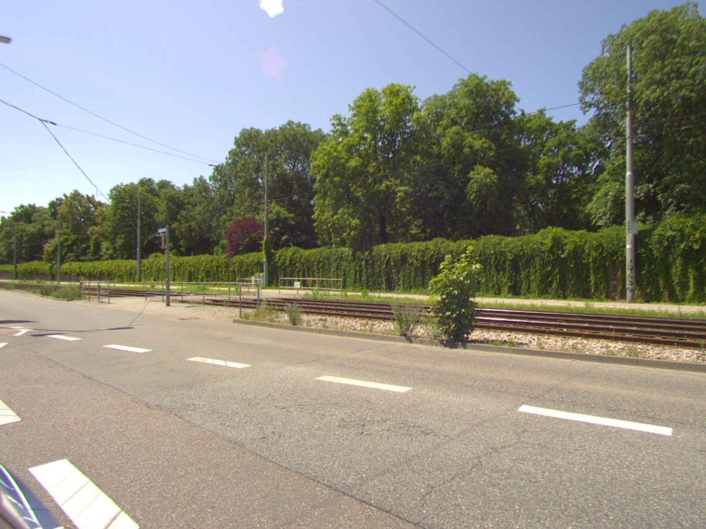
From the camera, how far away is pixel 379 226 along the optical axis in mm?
34942

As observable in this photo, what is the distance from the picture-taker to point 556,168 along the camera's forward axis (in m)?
40.2

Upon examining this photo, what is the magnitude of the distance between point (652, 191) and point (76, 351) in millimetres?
22619

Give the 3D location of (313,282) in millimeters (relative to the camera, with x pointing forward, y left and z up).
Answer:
(32955, 2858, -1285)

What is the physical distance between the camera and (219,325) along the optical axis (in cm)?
1342

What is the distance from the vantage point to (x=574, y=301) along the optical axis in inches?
768

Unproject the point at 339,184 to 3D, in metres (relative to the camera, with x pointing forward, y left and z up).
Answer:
(31.83, 0.91, 5.43)

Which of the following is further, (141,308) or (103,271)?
(103,271)

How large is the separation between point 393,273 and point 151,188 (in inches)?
2237

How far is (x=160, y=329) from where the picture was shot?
12747mm

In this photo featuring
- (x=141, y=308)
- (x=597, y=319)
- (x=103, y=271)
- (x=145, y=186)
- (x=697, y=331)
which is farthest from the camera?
(x=145, y=186)

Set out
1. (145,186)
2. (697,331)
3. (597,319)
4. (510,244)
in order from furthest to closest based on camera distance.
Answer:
(145,186) → (510,244) → (597,319) → (697,331)

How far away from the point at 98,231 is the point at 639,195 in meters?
80.3

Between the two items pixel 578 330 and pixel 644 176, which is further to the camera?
pixel 644 176

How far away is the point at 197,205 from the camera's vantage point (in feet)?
190

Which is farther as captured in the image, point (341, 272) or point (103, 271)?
point (103, 271)

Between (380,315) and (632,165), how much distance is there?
51.2 feet

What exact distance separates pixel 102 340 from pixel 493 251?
59.5 feet

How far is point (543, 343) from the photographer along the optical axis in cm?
852

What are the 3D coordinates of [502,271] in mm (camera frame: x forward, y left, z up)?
(22748, -7645, -357)

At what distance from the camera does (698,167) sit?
649 inches

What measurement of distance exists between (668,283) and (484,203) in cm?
1537

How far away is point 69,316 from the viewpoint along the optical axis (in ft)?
55.6
